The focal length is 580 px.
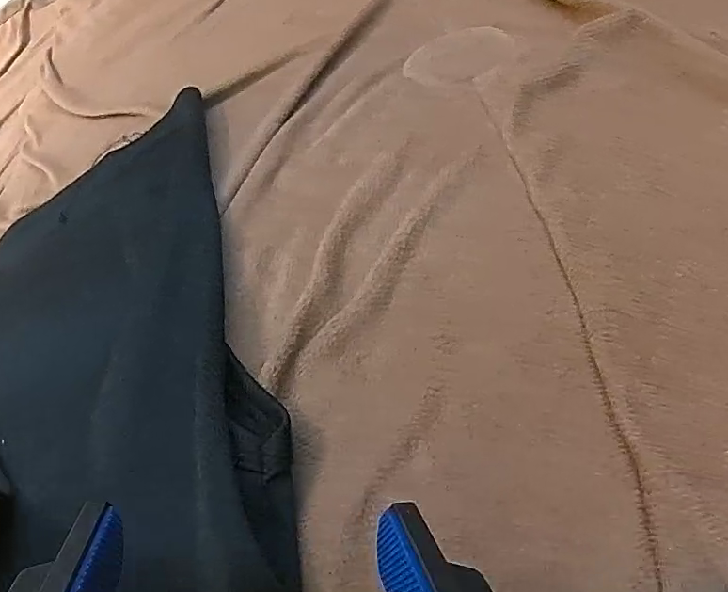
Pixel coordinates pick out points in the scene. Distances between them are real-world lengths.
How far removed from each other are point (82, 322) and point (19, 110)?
0.505 m

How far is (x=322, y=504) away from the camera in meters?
0.169

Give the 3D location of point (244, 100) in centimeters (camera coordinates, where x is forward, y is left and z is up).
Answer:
(33.1, 6.5, 11.5)

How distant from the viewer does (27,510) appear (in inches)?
8.00

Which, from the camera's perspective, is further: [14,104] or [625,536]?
[14,104]

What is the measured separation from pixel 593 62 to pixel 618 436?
0.564 ft

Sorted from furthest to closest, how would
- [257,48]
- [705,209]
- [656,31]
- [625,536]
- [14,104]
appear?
[14,104] → [257,48] → [656,31] → [705,209] → [625,536]

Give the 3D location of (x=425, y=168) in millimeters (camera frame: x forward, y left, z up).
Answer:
(238, -26, 52)

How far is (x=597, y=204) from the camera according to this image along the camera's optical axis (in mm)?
196

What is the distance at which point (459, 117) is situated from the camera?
0.250 meters

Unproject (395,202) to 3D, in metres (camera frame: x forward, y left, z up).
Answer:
(0.232, -0.013, 0.036)

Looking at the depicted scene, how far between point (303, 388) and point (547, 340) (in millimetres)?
81

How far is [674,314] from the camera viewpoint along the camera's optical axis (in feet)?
0.535

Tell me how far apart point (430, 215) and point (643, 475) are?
121mm

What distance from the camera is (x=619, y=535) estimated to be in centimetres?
13.4

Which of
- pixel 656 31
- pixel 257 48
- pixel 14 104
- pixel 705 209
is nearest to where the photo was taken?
pixel 705 209

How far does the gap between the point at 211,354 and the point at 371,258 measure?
0.222ft

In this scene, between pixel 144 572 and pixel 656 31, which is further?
pixel 656 31

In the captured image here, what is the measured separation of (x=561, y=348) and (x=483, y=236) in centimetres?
5.3

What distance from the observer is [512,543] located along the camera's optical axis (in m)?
0.143

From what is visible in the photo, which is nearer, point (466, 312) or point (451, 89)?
point (466, 312)

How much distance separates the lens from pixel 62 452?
8.47 inches

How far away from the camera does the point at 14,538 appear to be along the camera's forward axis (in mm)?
198
